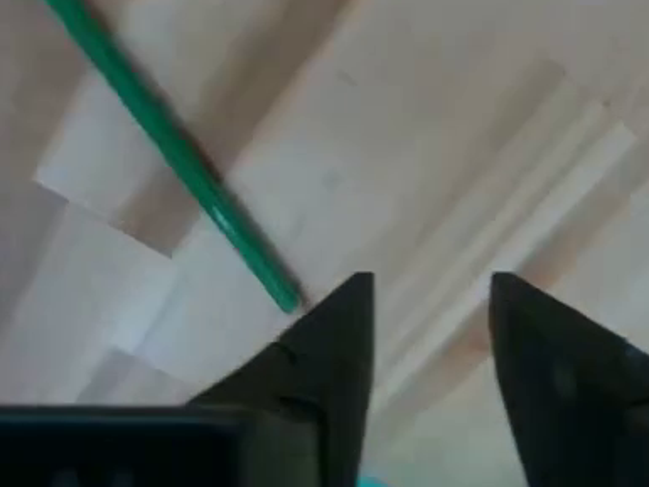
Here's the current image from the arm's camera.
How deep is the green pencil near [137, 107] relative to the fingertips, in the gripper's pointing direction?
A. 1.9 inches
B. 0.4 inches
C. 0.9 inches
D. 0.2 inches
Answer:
A
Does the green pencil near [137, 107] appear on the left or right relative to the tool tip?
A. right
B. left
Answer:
B
